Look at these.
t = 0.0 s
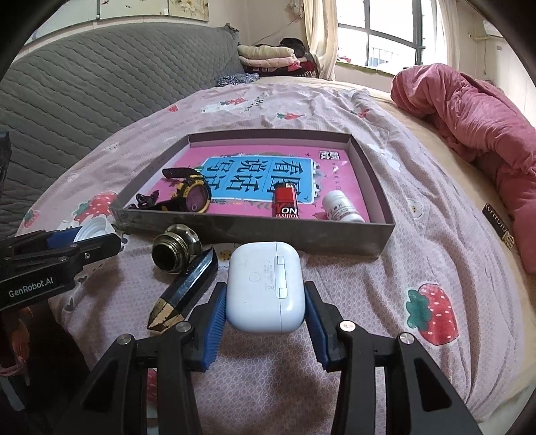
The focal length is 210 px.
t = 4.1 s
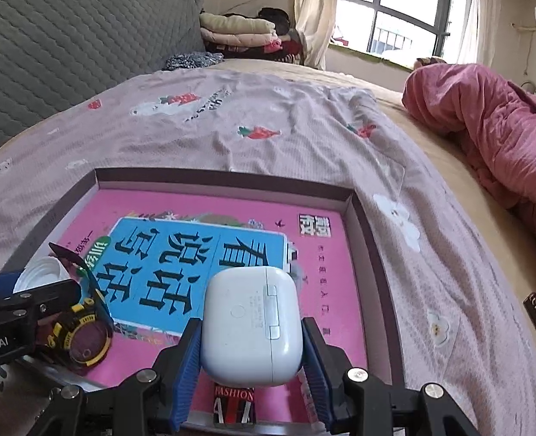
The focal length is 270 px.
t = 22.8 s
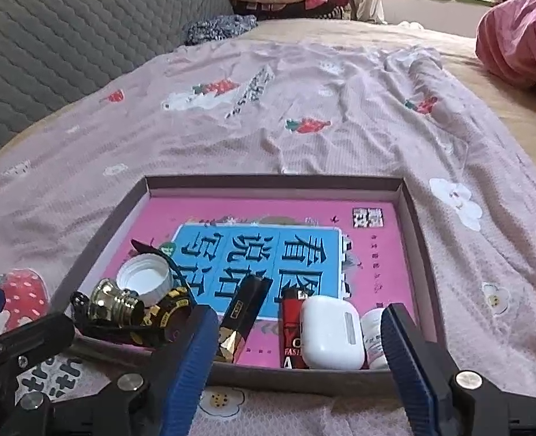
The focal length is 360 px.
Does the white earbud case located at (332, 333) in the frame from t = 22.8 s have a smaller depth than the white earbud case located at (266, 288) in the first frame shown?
No
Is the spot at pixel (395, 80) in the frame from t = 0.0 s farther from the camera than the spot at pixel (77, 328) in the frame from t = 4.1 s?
Yes
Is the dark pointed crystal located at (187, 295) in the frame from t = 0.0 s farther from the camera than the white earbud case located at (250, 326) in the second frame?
Yes
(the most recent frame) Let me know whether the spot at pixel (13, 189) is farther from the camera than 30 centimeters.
Yes
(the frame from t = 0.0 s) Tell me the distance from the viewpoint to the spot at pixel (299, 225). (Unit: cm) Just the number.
15.9
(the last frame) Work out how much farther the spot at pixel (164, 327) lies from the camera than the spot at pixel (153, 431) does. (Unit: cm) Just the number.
16.3
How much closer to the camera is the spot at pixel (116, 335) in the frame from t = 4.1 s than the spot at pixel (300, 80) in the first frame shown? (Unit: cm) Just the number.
104.5
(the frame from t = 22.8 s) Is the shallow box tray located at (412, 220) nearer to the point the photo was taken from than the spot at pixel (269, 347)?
No
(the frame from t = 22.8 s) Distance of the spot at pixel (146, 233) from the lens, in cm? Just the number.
36.8
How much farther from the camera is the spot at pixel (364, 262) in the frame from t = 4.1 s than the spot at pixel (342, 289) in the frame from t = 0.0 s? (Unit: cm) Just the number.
5.1
